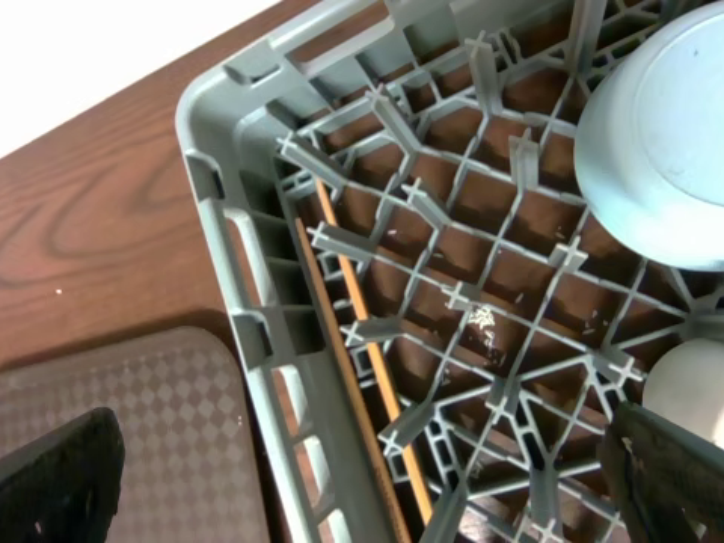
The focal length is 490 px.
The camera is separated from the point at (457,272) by 312 mm.
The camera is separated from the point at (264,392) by 242 mm.
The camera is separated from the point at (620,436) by 91 mm.
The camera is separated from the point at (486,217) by 305 mm.
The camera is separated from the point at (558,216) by 292 mm.
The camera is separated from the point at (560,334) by 275 mm.
